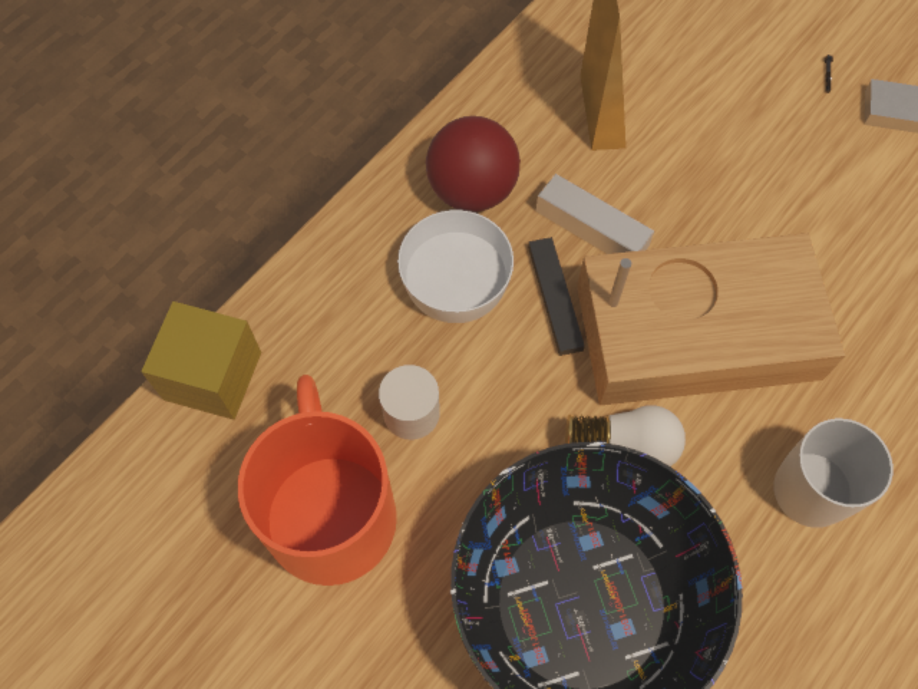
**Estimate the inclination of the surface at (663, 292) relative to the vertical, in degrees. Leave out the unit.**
90

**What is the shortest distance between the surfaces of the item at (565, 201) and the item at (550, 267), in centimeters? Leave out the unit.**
1.5

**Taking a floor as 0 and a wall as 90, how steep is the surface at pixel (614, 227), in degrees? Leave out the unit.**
0

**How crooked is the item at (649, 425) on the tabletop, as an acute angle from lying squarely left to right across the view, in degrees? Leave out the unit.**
4

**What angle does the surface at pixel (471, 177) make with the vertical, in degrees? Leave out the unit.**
40

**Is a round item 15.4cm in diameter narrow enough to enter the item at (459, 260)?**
no

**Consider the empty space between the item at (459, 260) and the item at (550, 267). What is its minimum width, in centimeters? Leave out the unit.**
1.8

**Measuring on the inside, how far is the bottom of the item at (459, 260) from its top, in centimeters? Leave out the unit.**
2.3

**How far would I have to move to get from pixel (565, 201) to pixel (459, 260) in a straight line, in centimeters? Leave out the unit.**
8.5

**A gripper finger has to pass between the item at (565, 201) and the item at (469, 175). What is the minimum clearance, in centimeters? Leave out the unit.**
1.8

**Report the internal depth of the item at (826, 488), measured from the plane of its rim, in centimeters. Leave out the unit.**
5.9

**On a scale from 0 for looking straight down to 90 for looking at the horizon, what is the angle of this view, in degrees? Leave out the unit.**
24

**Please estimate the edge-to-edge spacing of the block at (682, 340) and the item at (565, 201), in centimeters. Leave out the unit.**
0.8

